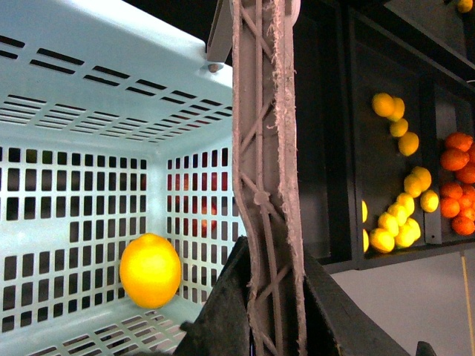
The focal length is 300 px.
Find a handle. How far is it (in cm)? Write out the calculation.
Location: (263, 149)
Edge pixels: (232, 179), (296, 177)
Span in the image = sqrt((296 - 232)**2 + (179 - 177)**2) = 64 px
True span ~ 1.6 cm
Distance from the camera = focal length * true span / span in the image = 300 * 1.6 / 64 = 7.5 cm
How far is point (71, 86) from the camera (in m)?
0.194
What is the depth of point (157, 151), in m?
0.367
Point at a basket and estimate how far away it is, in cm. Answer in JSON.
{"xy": [74, 185], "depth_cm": 31.4}
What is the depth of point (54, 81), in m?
0.187
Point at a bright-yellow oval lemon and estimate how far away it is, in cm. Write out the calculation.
Location: (151, 271)
Edge pixels: (132, 241), (169, 301)
Span in the image = sqrt((169 - 132)**2 + (301 - 241)**2) = 70 px
True span ~ 7.8 cm
Distance from the camera = focal length * true span / span in the image = 300 * 7.8 / 70 = 33.4 cm
